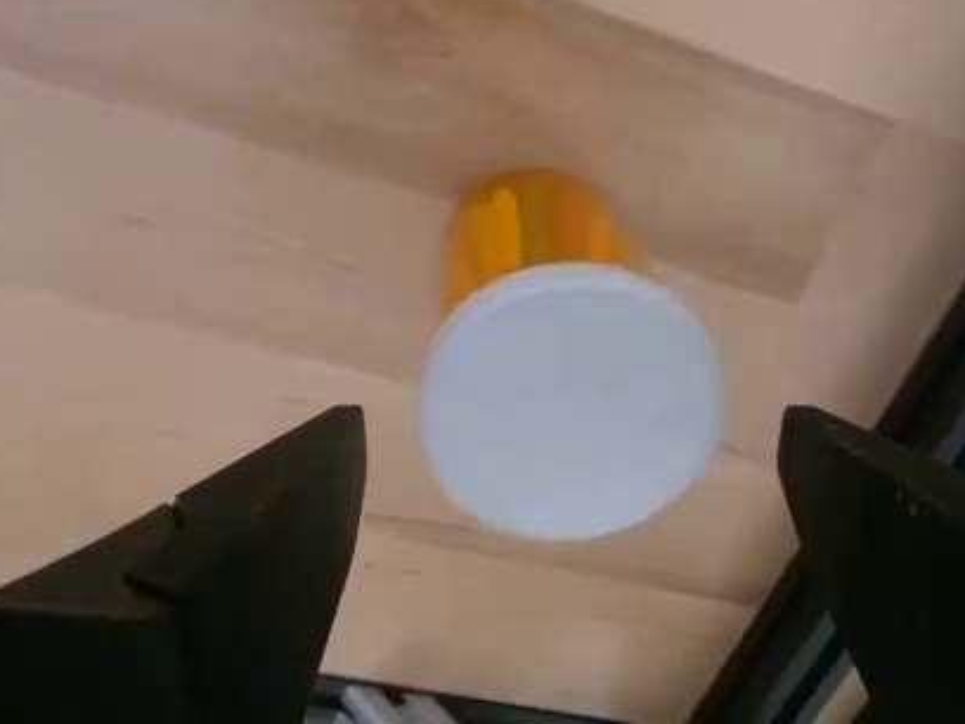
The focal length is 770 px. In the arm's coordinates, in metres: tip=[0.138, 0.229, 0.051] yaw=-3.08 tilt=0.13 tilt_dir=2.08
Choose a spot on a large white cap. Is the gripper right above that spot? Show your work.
Large white cap: pixel (571, 384)
Where the gripper would land: (584, 427)
Error right in the image: about -0.002 m
Error up in the image: about 0.007 m
Image right, in the arm's axes = (cos(yaw), sin(yaw)) = (cos(-3.08), sin(-3.08)) = (-0.998, -0.062)
Image up, in the arm's axes = (-sin(yaw), cos(yaw)) = (0.062, -0.998)
Move = error right * image right + error up * image up = -0.002 * (-0.998, -0.062) + 0.007 * (0.062, -0.998) = (0.002, -0.007) m
Goal = tip + move = (0.138, 0.229) + (0.002, -0.007) = (0.140, 0.222) m
Length of the move = sqrt(0.002^2 + (-0.007)^2) = 0.007 m
Lined up (within 0.02 m)? 0.007 < 0.02, so yes
